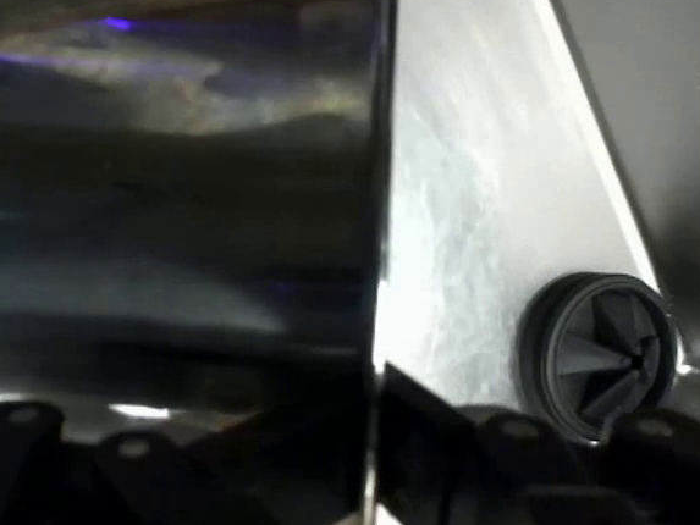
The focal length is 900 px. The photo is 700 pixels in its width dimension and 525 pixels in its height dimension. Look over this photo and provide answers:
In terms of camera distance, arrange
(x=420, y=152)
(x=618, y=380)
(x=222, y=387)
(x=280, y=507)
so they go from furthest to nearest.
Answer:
(x=618, y=380) > (x=420, y=152) > (x=222, y=387) > (x=280, y=507)

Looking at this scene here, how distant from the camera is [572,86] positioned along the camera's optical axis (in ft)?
1.532

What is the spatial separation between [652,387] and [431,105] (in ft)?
0.611

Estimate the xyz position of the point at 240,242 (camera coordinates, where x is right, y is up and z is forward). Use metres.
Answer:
(-0.018, 0.003, 0.148)

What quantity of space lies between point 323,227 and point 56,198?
47 mm

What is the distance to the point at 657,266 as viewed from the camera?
19.74 inches

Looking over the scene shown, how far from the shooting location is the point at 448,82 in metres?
0.431

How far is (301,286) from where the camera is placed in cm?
14.8

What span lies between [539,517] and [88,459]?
0.192 ft

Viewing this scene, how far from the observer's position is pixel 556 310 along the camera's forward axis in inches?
17.98

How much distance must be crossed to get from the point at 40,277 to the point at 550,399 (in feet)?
1.129

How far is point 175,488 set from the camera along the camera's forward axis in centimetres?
10.9

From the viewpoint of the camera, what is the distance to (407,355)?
1.405 feet

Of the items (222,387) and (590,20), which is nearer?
(222,387)

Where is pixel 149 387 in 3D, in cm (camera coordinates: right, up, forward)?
(-3.4, -2.2, 15.0)

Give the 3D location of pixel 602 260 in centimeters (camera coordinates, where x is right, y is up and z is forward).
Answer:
(12.5, 0.0, 48.5)

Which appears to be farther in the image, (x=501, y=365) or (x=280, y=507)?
(x=501, y=365)

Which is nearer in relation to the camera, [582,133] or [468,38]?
[468,38]

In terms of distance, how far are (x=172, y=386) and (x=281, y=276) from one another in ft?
0.088

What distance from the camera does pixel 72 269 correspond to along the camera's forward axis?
150mm

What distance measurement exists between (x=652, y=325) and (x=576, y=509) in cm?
40.0

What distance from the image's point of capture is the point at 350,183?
15.0 centimetres

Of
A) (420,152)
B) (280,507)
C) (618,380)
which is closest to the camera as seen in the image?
(280,507)
